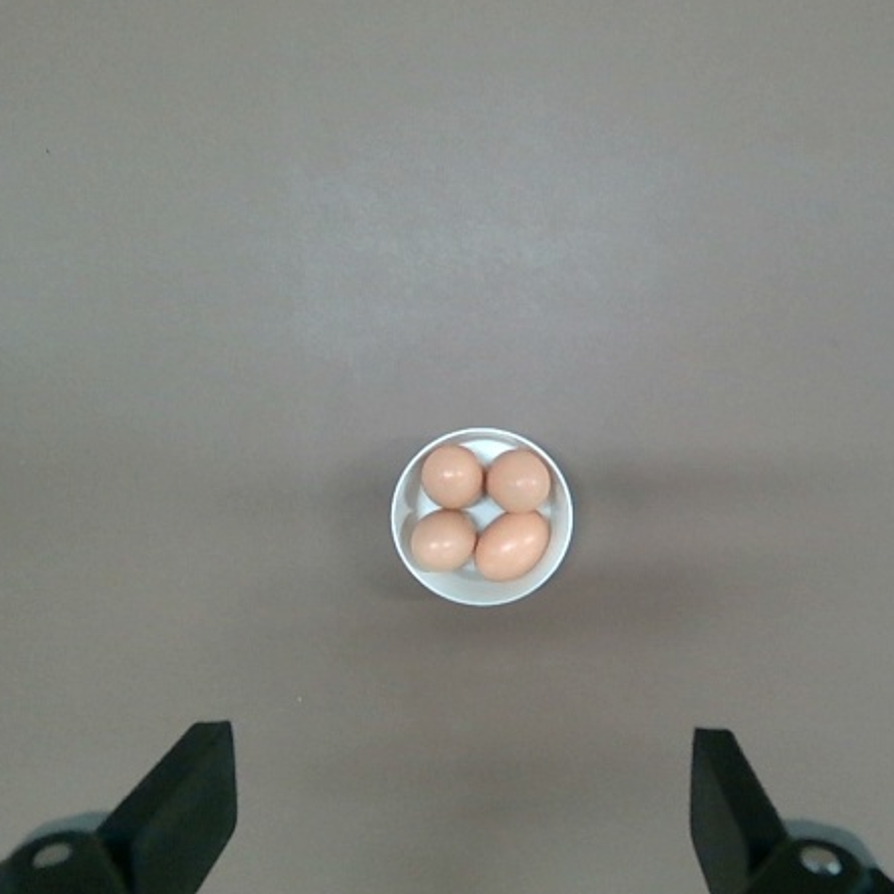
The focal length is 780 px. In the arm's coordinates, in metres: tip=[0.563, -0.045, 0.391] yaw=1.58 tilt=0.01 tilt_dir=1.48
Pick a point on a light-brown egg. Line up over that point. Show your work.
Light-brown egg: pixel (519, 483)
Going straight down, the gripper lands at: (494, 490)
Gap right in the image ≈ 0.016 m
Gap up in the image ≈ 0.005 m
Image right, in the arm's axes = (cos(yaw), sin(yaw)) = (cos(1.58), sin(1.58)) = (-0.009, 1.000)
Image up, in the arm's axes = (-sin(yaw), cos(yaw)) = (-1.000, -0.009)
Move = gap right × image right + gap up × image up = 0.016 × (-0.009, 1.000) + 0.005 × (-1.000, -0.009) = (-0.005, 0.016) m
Target = tip + move = (0.563, -0.045) + (-0.005, 0.016) = (0.558, -0.029) m
Distance to move = √((-0.005)² + 0.016²) = 0.017 m
Lined up before moving (within 0.02 m)? 0.017 < 0.02, so yes
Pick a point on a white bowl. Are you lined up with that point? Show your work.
White bowl: pixel (465, 587)
Going straight down, the gripper lands at: (494, 490)
Gap right in the image ≈ -0.022 m
Gap up in the image ≈ -0.068 m
Image right, in the arm's axes = (cos(yaw), sin(yaw)) = (cos(1.58), sin(1.58)) = (-0.009, 1.000)
Image up, in the arm's axes = (-sin(yaw), cos(yaw)) = (-1.000, -0.009)
Move = gap right × image right + gap up × image up = -0.022 × (-0.009, 1.000) + (-0.068) × (-1.000, -0.009) = (0.068, -0.021) m
Target = tip + move = (0.563, -0.045) + (0.068, -0.021) = (0.631, -0.066) m
Distance to move = √(0.068² + (-0.021)²) = 0.071 m
Lined up (within 0.02 m)? 0.071 ≥ 0.02, so no
